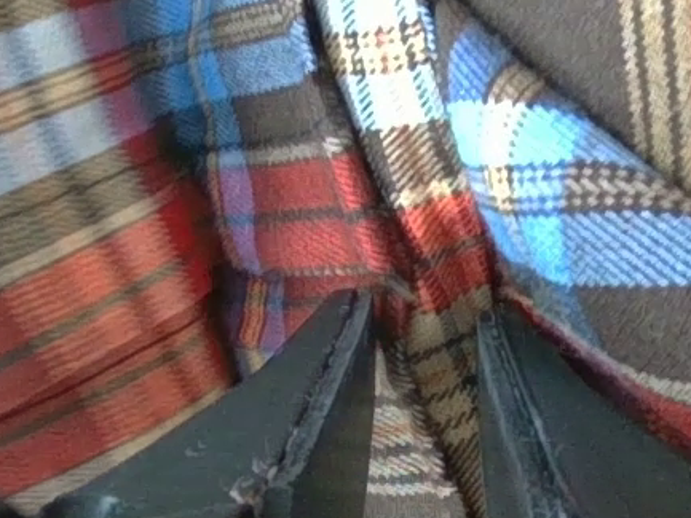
The spot at pixel <86, 207> — depth? Roughly is fine.

around 158mm

Depth to the spot at pixel <575, 305>, please. Roughly is fine.

around 112mm

camera distance: the spot at pixel <304, 427> less than the spot at pixel <327, 195>?

yes

From where this photo was taken, how far away is the spot at pixel <138, 24>? Roughly is fine.

around 159mm

Camera-to-spot at pixel <332, 61> range? Roughly is fine.

around 139mm

How far is the spot at pixel <489, 322> from me, looking through this camera? Roughly is fine.

around 132mm

What is the direct line distance between the spot at pixel <138, 24> and the spot at pixel <575, 305>? Roughly is fine.

around 84mm

